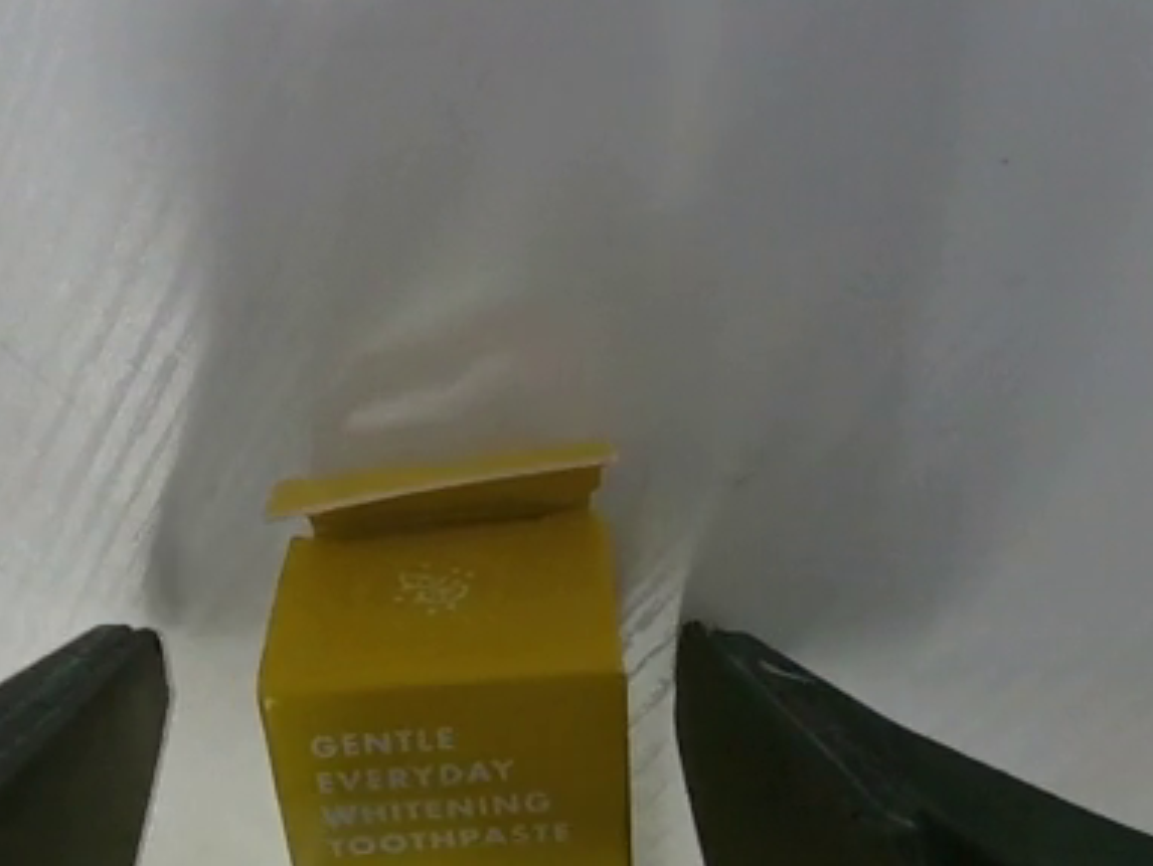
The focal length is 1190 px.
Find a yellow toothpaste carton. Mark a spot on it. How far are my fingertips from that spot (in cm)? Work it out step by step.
Where the fingertips would meet: at (398, 637), depth ≈ 14.9 cm
Yellow toothpaste carton: at (445, 710), depth ≈ 10.9 cm
Ahead = object depth - fingertip depth = 10.9 - 14.9 = -4.0 cm
Right of the fingertips ≈ 0.5 cm
Down from the fingertips ≈ 0.2 cm
Distance = sqrt(ahead^2 + right^2 + down^2) = sqrt((-4.0)^2 + 0.5^2 + 0.2^2) = 4.0 cm
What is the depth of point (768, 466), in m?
0.137
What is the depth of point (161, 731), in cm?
15.8
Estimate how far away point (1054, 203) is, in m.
0.121
